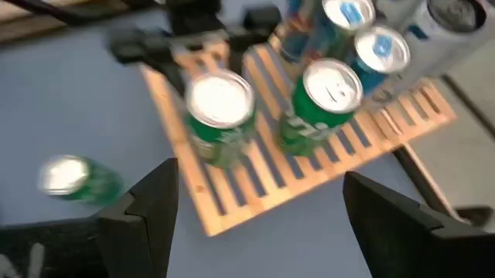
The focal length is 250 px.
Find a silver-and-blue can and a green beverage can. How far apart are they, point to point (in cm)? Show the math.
Silver-and-blue can: at (382, 59), depth ~ 22.9 cm
Green beverage can: at (327, 93), depth ~ 22.2 cm
Offset across the image ~ 6.3 cm
Depth offset = 22.9 - 22.2 = 0.7 cm
Straight-line distance = sqrt(offset across the image**2 + depth offset**2) = sqrt(6.3**2 + 0.7**2) = 6.3 cm
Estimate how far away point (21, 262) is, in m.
0.041
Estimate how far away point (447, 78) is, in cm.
167.3
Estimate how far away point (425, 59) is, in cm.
24.8
